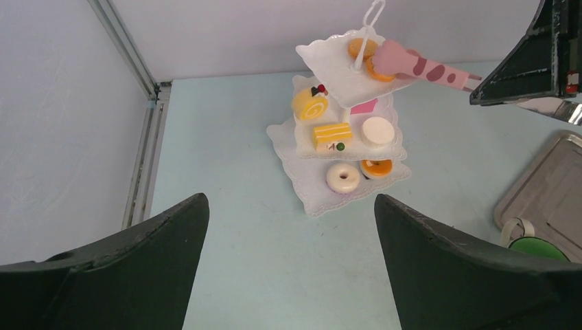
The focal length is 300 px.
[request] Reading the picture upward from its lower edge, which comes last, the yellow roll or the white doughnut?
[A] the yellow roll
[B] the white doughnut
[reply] [A] the yellow roll
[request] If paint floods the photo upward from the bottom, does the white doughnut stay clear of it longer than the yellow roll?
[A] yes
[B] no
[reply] [B] no
